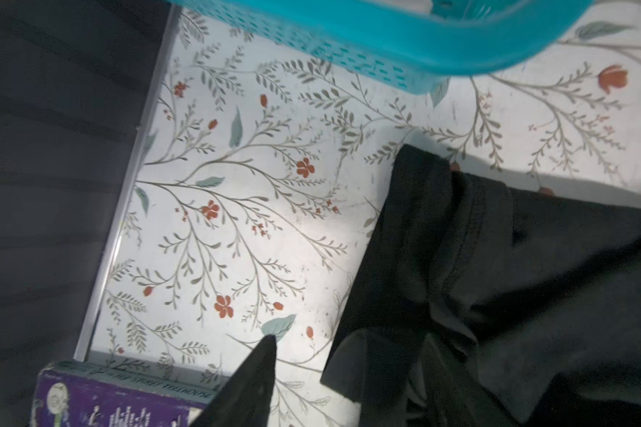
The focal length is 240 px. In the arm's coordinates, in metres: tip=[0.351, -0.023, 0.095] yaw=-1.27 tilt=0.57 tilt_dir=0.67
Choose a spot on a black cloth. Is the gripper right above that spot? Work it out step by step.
Black cloth: pixel (520, 311)
Spot straight below the gripper: (369, 297)
Offset right in the image ≈ 0.084 m
Offset up in the image ≈ 0.001 m
Image right, in the arm's axes = (cos(yaw), sin(yaw)) = (cos(-1.27), sin(-1.27)) = (0.296, -0.955)
Image up, in the arm's axes = (-sin(yaw), cos(yaw)) = (0.955, 0.296)
Move = offset right × image right + offset up × image up = 0.084 × (0.296, -0.955) + 0.001 × (0.955, 0.296) = (0.026, -0.080) m
Goal = tip + move = (0.351, -0.023) + (0.026, -0.080) = (0.377, -0.103) m
Length of the move = √(0.026² + (-0.080)²) = 0.084 m
Lined up (within 0.02 m)? 0.084 ≥ 0.02, so no
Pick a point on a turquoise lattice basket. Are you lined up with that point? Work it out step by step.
Turquoise lattice basket: pixel (484, 30)
Spot straight below the gripper: (369, 297)
Offset right in the image ≈ 0.044 m
Offset up in the image ≈ 0.094 m
Image right, in the arm's axes = (cos(yaw), sin(yaw)) = (cos(-1.27), sin(-1.27)) = (0.296, -0.955)
Image up, in the arm's axes = (-sin(yaw), cos(yaw)) = (0.955, 0.296)
Move = offset right × image right + offset up × image up = 0.044 × (0.296, -0.955) + 0.094 × (0.955, 0.296) = (0.103, -0.014) m
Goal = tip + move = (0.351, -0.023) + (0.103, -0.014) = (0.454, -0.037) m
Length of the move = √(0.103² + (-0.014)²) = 0.104 m
Lined up (within 0.02 m)? 0.104 ≥ 0.02, so no
